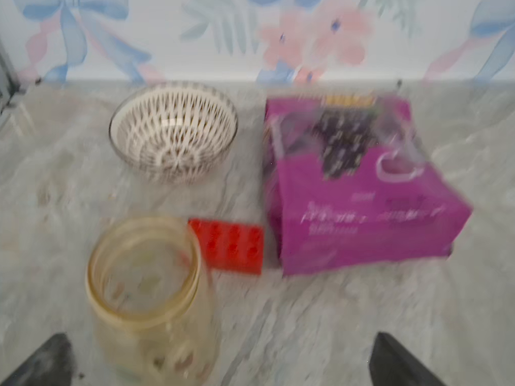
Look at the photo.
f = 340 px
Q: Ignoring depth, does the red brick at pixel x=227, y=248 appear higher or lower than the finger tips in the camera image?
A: In the camera image, the red brick at pixel x=227, y=248 appears higher than the finger tips.
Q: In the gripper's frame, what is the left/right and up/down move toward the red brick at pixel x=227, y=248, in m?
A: The sideways and vertical offset from the gripper's axis to the red brick at pixel x=227, y=248 is 0.003 m right and 0.088 m down.
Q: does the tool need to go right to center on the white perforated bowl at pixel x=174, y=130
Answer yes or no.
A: no
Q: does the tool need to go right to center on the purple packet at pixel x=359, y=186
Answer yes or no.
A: yes
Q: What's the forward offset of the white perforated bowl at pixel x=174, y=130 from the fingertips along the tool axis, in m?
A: Looks like 0.251 m.
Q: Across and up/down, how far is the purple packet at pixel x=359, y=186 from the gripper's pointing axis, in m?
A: To center the purple packet at pixel x=359, y=186 on the tool axis, the gripper moves 0.095 m right and 0.038 m down.
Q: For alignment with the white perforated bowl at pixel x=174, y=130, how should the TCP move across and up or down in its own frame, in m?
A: The gripper should go 0.049 m left and 0.047 m down.
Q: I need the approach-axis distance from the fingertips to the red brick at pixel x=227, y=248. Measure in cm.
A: 13.7 cm forward.
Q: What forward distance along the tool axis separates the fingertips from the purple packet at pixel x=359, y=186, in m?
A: 0.139 m ahead.
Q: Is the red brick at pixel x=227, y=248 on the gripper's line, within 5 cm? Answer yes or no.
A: no
